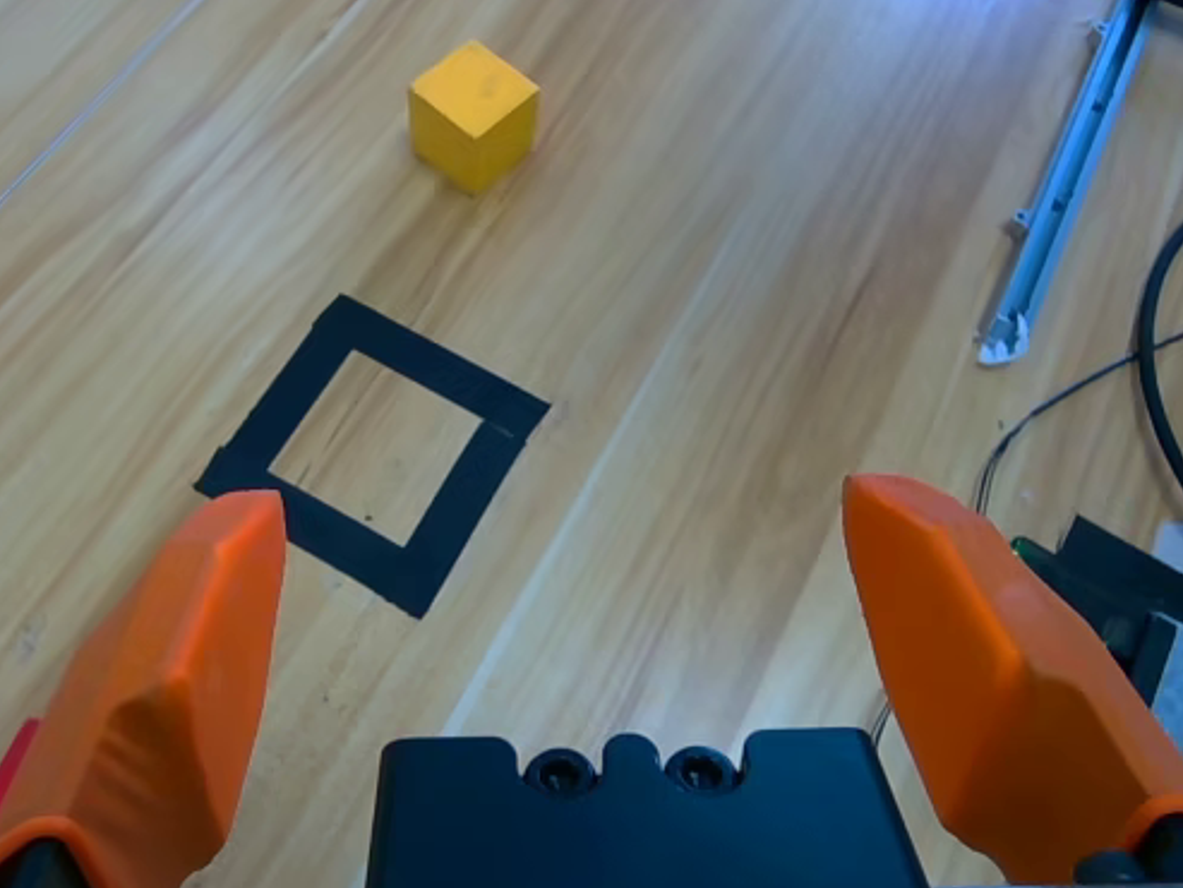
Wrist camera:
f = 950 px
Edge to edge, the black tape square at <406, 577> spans 4.0in.
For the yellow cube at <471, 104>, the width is 2.2in.
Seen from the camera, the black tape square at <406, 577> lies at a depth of 13.9in.
